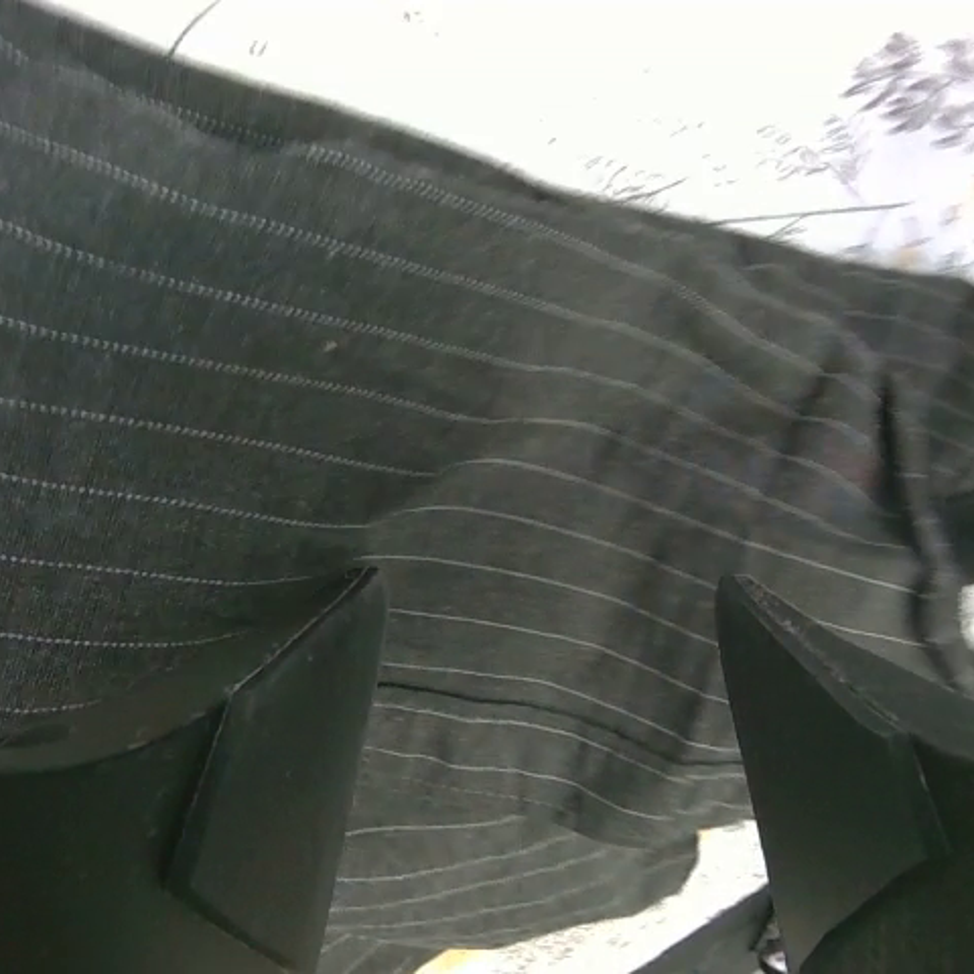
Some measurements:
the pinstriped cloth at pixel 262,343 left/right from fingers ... 47 millimetres left.
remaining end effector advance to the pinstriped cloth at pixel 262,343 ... 20 millimetres.
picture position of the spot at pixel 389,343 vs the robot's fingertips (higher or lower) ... Higher.
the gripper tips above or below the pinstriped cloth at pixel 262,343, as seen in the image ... Below.
